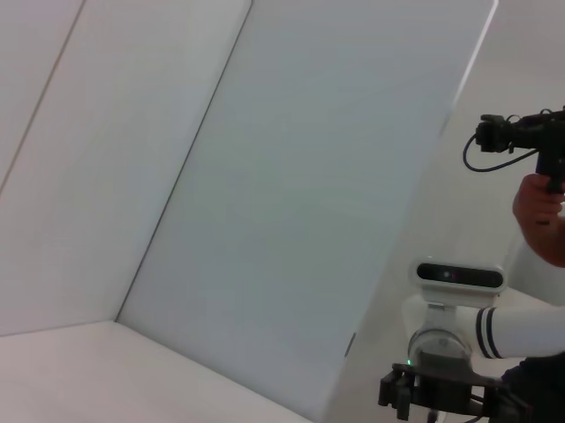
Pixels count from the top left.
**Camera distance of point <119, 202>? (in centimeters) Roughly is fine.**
80 centimeters

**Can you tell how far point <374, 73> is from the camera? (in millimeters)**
903 millimeters

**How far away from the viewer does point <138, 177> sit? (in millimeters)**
817 millimeters

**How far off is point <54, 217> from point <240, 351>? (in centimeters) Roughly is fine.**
38 centimeters

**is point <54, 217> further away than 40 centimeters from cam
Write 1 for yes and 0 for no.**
1

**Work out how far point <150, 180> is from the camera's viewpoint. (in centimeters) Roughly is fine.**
86 centimeters

